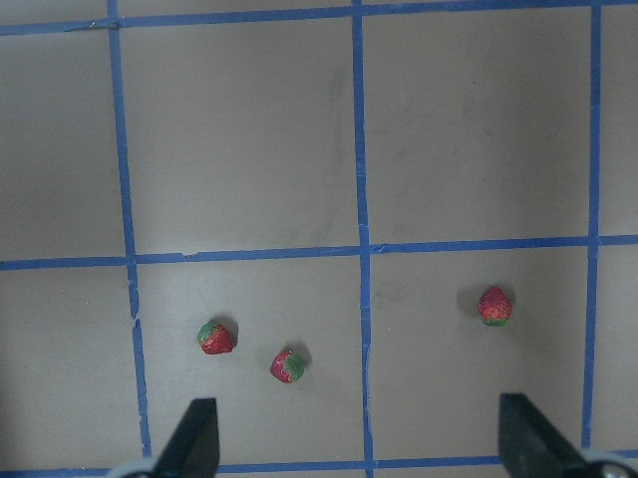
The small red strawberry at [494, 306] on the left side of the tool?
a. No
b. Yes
a. No
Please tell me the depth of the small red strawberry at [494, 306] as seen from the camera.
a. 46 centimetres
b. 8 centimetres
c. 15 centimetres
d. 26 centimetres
a. 46 centimetres
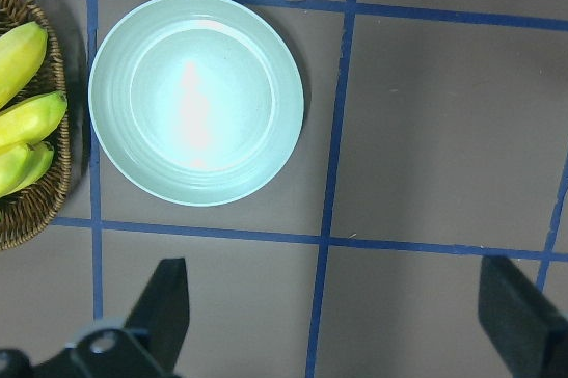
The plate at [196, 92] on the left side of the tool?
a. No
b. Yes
b. Yes
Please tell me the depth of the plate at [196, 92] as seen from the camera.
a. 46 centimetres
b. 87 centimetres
a. 46 centimetres
